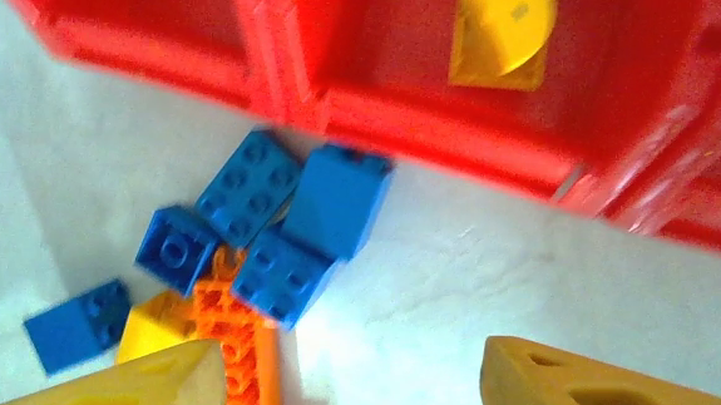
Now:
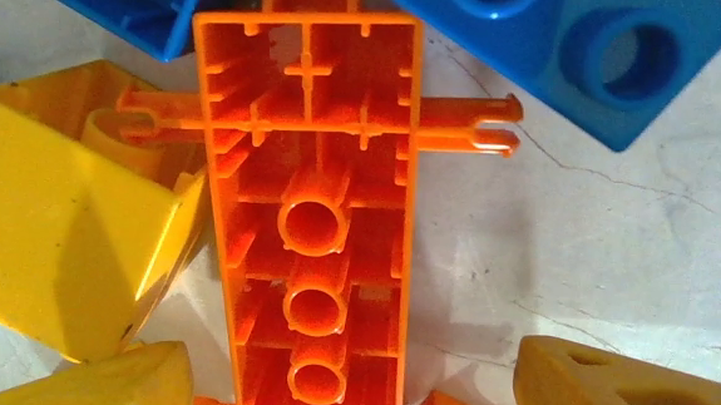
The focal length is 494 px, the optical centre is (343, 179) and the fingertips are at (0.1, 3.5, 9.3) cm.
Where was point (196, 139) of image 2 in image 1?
[193, 321]
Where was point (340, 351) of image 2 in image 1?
[241, 401]
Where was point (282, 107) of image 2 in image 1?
[218, 312]
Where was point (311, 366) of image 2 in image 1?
out of view
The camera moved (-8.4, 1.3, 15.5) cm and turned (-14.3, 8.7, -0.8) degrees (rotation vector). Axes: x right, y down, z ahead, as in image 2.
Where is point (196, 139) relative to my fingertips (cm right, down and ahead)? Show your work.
Same point in image 1: (193, 321)
Lens distortion: small
Corrected for the turn = (193, 321) rotated by (14.3, -8.7, 0.8) degrees = (113, 196)
Shift in x = 113 - 196 = -83 px
Pixels from centre = 113 - 343 = -230 px
Depth = (focal length × move right - pixels from centre × move ahead) / shift = (494 × (-8.4) - (-230) × 15.5) / (-83) = (-4149.6 - (-3565)) / (-83) = -584.6 / (-83) = 7.0 cm
Right of the camera = (x - centre x) × depth / focal length = (196 - 343) × 7.0 / 494 = -2.1 cm
Down from the camera = (y - centre y) × depth / focal length = (139 - 179) × 7.0 / 494 = -0.6 cm
Offset = (right, down, depth) - fingertips = (-2.1, -0.6, 7.0) - (0.1, 3.5, 9.3) = (-2.2, -4.1, -2.3) cm
Between the fingers? no
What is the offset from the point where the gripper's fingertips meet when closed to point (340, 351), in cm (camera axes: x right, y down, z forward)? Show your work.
Same point in image 1: (241, 401)
Lens distortion: small
Corrected for the turn = (241, 401) rotated by (14.3, -8.7, 0.8) degrees = (168, 269)
Shift in x = 168 - 340 = -172 px
Pixels from centre = 168 - 343 = -175 px
Depth = (focal length × move right - pixels from centre × move ahead) / shift = (494 × (-8.4) - (-175) × 15.5) / (-172) = (-4149.6 - (-2712.5)) / (-172) = -1437.1 / (-172) = 8.4 cm
Right of the camera = (x - centre x) × depth / focal length = (340 - 343) × 8.4 / 494 = -0.1 cm
Down from the camera = (y - centre y) × depth / focal length = (351 - 179) × 8.4 / 494 = 2.9 cm
Offset = (right, down, depth) - fingertips = (-0.1, 2.9, 8.4) - (0.1, 3.5, 9.3) = (-0.2, -0.6, -0.9) cm
Between the fingers? yes
